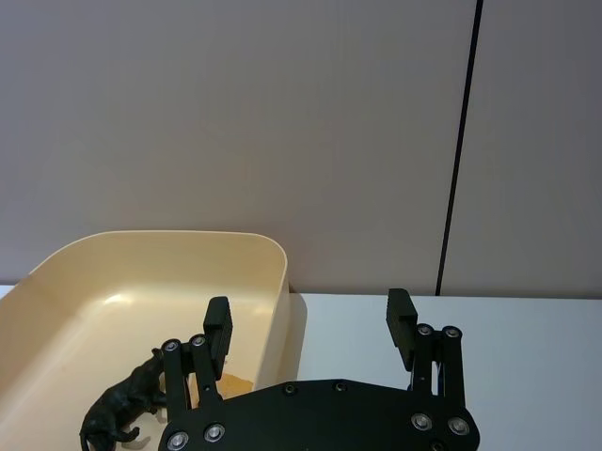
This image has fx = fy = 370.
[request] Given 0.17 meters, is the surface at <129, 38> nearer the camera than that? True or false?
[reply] false
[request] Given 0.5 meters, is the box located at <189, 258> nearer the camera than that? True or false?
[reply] true
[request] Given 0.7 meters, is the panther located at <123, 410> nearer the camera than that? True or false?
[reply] true
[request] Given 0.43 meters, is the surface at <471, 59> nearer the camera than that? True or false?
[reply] true
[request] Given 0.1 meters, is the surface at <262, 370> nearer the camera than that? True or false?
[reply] false
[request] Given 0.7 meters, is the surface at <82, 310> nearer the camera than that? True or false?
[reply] true
